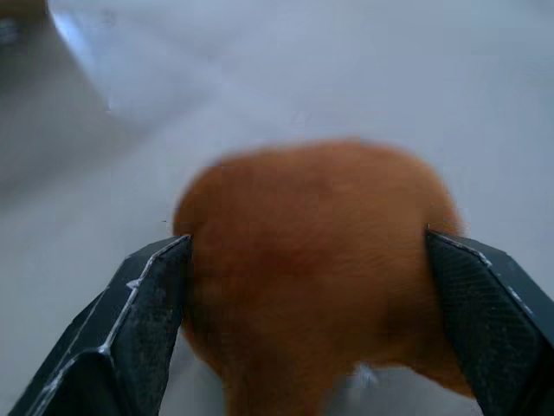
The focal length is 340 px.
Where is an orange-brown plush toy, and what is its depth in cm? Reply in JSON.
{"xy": [314, 285], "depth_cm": 8.0}
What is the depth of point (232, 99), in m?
0.17
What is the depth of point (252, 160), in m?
0.10
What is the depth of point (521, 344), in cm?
6.0
